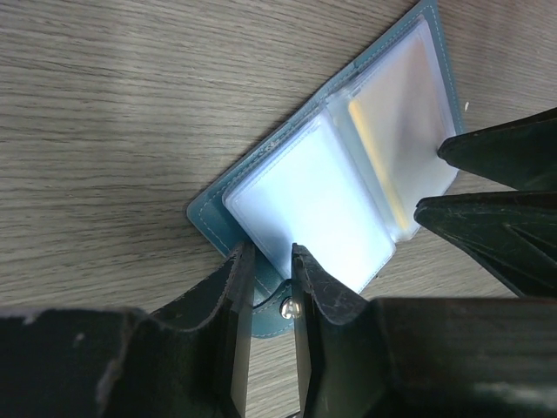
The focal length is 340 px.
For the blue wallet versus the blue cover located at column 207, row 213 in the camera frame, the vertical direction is up.
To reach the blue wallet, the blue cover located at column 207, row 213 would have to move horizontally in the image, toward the right.
